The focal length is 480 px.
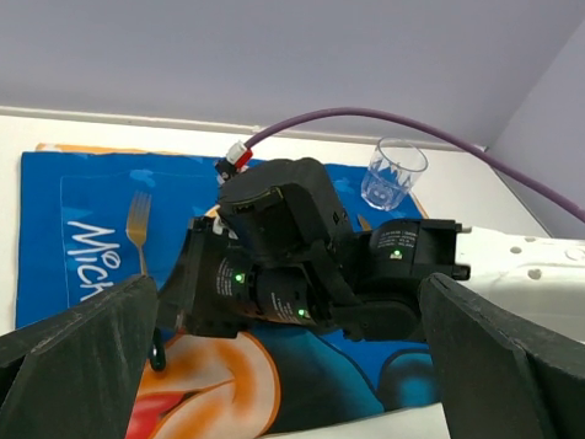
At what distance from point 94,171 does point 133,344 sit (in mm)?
528

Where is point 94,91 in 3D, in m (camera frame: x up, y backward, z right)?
(0.183, -0.698, -0.284)

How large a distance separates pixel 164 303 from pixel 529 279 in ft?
0.988

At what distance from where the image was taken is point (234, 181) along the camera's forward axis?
330mm

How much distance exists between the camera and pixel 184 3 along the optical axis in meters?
0.647

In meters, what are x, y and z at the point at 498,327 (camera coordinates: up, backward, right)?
(-0.022, -0.095, 0.042)

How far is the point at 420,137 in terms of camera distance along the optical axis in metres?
0.970

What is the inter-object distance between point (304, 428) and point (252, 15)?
0.546 metres

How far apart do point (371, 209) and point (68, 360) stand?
67.0 cm

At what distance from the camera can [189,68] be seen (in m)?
0.716

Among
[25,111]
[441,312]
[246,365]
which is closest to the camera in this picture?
[441,312]

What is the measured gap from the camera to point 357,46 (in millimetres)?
774

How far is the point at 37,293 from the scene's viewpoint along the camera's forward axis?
468mm

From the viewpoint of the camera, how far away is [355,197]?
2.462 ft

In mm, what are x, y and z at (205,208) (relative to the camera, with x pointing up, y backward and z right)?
(14, -627, -111)

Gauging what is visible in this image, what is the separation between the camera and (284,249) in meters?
0.317

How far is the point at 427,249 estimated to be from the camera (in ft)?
1.022

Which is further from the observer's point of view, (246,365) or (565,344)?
(246,365)

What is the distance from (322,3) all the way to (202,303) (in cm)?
51.1

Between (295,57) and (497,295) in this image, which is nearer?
(497,295)

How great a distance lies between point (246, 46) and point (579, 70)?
620 mm

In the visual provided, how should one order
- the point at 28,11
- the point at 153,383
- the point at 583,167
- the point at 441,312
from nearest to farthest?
the point at 441,312
the point at 153,383
the point at 28,11
the point at 583,167

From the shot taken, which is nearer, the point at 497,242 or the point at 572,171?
the point at 497,242
